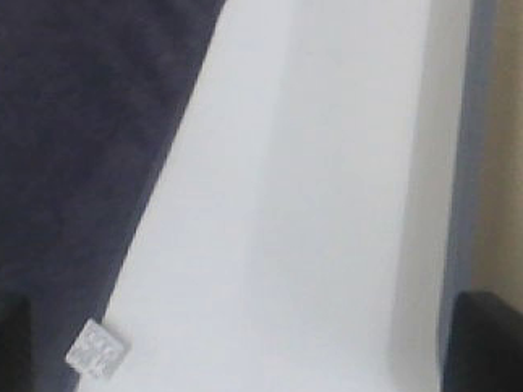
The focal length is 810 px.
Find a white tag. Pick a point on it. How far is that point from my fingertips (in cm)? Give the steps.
Where the fingertips would meet: pixel (239, 351), depth ≈ 12.0 cm
White tag: pixel (96, 353), depth ≈ 47.5 cm
Forward = object depth − fingertip depth = 47.5 − 12.0 = 35.5 cm
Right of the fingertips ≈ -8.3 cm
Down from the fingertips ≈ 9.4 cm
Straight-line distance = √(forward² + right² + down²) = √(35.5² + (-8.3)² + 9.4²) = 37.6 cm
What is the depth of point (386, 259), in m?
0.493
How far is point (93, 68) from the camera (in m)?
0.526
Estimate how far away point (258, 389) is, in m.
0.472
